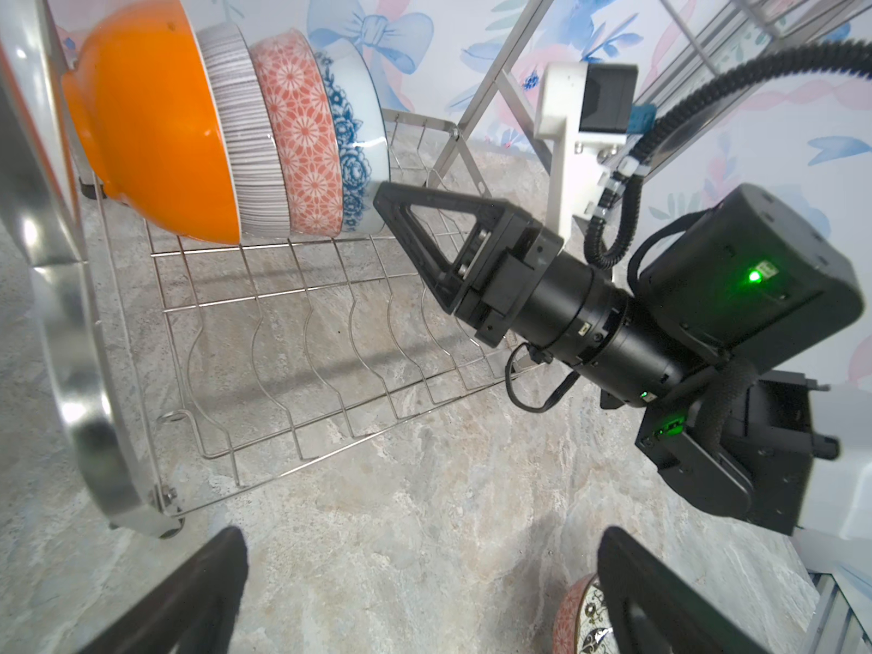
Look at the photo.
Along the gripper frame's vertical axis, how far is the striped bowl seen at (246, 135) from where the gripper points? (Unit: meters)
Up by 0.09 m.
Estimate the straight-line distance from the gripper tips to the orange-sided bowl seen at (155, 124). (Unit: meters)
0.20 m.
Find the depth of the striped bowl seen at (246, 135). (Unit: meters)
0.19 m.
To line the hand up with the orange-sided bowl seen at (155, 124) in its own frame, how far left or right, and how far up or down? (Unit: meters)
Left by 0.12 m; up by 0.09 m.
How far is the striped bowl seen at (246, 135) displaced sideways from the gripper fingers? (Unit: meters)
Left by 0.09 m.
